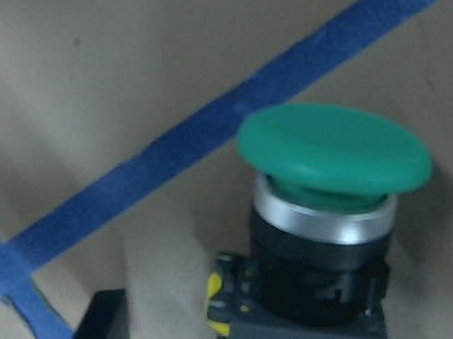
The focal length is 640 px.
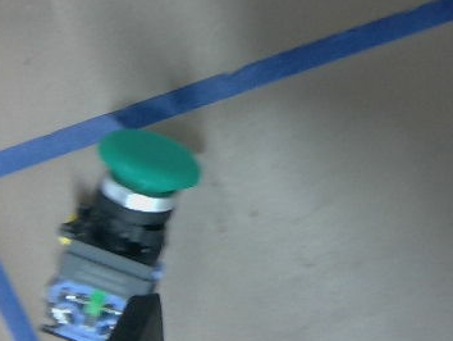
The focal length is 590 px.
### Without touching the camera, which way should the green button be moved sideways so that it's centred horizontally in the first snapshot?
left

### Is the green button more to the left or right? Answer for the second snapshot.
left

